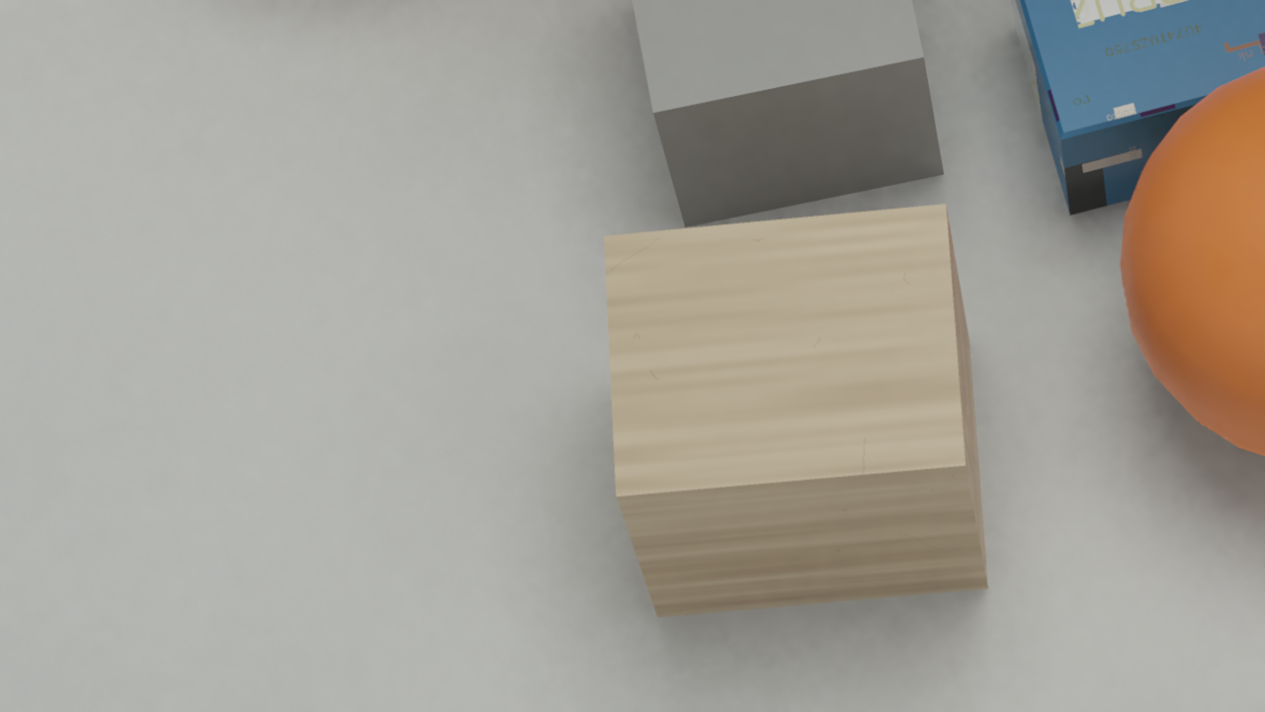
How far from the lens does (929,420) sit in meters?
0.910

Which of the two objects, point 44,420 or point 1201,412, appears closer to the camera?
point 1201,412

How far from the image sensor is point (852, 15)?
95.2 centimetres

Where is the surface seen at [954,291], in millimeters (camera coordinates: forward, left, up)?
(926, -54, 11)

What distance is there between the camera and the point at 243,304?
998 mm

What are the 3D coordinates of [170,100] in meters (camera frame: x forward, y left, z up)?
(1.017, 0.086, 0.047)

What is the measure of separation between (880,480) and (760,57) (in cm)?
8.5

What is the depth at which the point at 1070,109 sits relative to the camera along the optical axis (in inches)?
37.65

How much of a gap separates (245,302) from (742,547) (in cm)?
11.7

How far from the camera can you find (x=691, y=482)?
2.990 ft

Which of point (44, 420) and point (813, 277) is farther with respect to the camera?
point (44, 420)

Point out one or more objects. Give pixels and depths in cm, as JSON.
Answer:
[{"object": "block", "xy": [795, 410], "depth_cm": 91.4}]

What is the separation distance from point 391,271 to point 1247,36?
0.161 m

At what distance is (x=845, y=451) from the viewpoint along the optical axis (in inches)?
35.82

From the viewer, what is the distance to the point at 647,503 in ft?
3.003

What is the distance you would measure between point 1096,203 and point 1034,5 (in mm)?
40

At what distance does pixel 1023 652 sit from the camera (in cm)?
95.3
